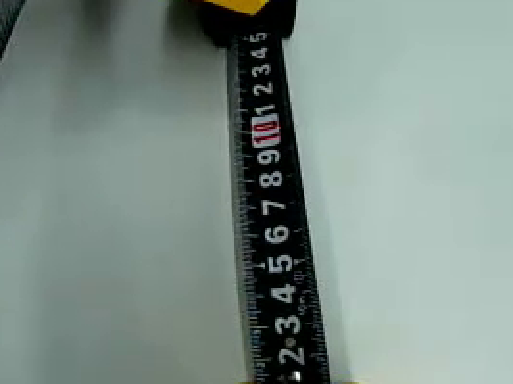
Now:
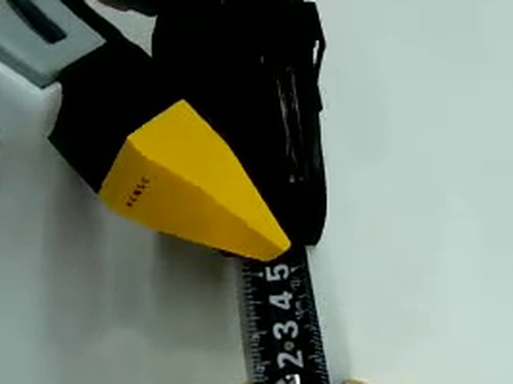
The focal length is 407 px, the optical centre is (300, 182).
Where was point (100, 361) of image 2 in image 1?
[103, 144]
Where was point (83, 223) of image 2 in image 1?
[100, 48]
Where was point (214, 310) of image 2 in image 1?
[205, 93]
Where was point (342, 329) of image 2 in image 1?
[310, 103]
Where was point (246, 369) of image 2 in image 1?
[228, 134]
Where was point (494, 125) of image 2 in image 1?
out of view
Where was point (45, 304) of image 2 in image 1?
[59, 111]
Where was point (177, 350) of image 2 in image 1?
[171, 125]
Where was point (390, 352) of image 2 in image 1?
[351, 121]
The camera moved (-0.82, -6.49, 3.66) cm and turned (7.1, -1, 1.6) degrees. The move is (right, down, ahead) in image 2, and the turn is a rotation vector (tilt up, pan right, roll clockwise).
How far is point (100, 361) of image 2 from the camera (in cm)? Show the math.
Same point in image 1: (103, 144)
Lens distortion: too large to triangulate
Depth by eye ≈ 13.7 cm
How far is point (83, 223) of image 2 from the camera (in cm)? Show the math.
Same point in image 1: (100, 48)
Lens distortion: too large to triangulate
Depth by eye ≈ 16.8 cm
